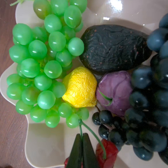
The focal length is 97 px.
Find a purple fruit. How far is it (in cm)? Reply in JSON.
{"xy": [115, 90], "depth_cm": 10.8}
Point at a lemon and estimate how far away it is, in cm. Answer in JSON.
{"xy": [80, 87], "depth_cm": 11.8}
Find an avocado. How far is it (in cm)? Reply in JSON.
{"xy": [112, 49], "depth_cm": 10.5}
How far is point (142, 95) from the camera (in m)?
0.080
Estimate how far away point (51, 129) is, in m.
0.144
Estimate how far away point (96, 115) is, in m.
0.143
